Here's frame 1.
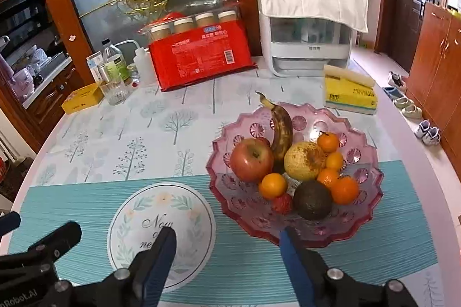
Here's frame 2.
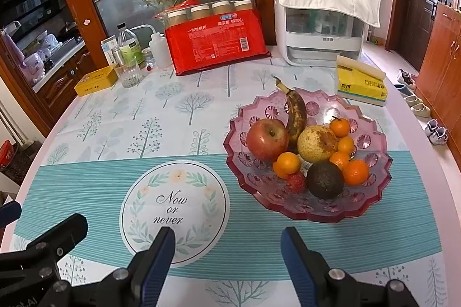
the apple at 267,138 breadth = 6.6 cm
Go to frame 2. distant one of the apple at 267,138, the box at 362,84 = The box
